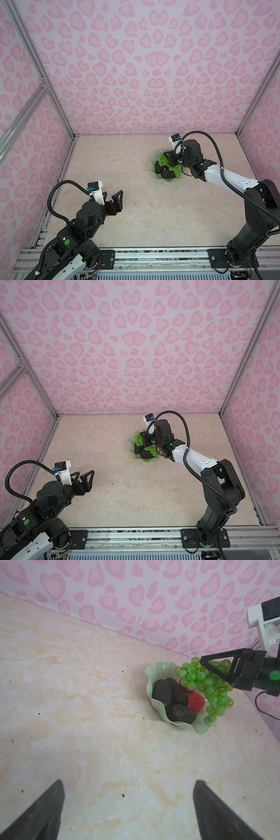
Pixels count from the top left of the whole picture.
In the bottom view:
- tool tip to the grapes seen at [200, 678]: 32 centimeters.
